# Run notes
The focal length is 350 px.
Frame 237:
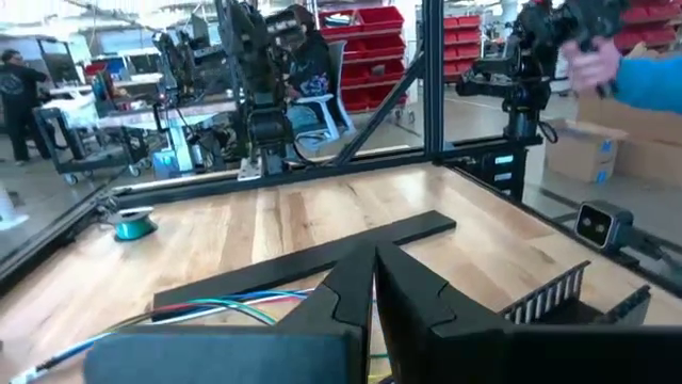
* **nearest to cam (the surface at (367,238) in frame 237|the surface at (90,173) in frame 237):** surface at (367,238) in frame 237
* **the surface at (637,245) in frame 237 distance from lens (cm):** 38.7
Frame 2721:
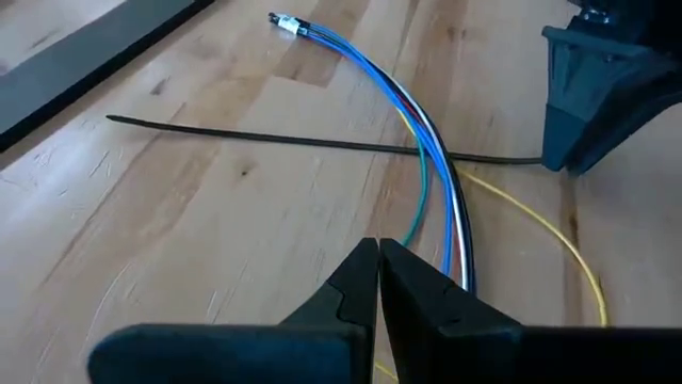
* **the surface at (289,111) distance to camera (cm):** 24.6
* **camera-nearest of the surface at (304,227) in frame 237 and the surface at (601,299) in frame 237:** surface at (601,299) in frame 237
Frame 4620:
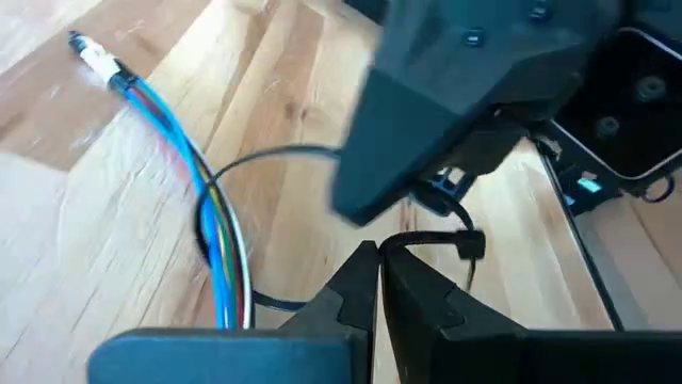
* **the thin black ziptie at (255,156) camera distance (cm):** 19.8
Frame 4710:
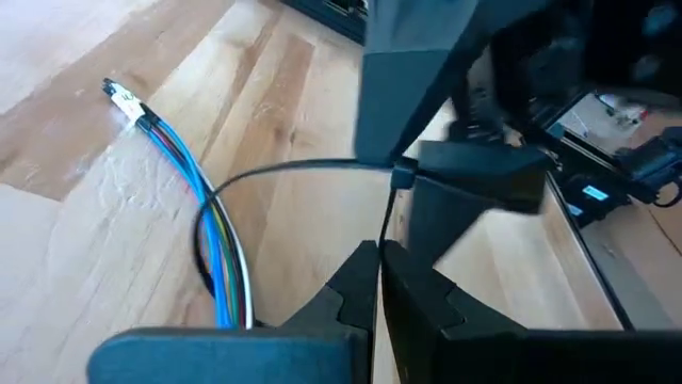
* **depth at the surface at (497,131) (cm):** 16.5
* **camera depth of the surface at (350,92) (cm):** 33.1
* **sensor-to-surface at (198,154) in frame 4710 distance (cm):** 20.0
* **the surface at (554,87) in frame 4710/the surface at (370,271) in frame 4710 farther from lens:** surface at (554,87) in frame 4710
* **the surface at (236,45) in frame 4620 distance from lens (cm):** 24.3
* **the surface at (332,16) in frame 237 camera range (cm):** 342.2
